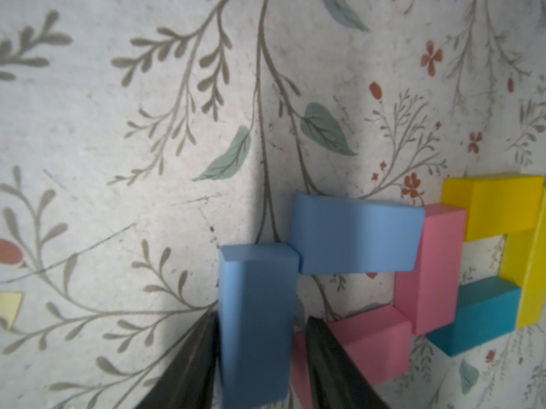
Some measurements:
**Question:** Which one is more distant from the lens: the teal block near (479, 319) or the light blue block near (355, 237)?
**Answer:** teal block

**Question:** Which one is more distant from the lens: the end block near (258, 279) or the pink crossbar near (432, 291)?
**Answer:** pink crossbar

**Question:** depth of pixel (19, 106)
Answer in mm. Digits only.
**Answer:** 64

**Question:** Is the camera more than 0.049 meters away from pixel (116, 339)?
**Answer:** yep

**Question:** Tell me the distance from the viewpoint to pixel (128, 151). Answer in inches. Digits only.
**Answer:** 3.0

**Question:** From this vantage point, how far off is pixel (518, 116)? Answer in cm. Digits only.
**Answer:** 14.4

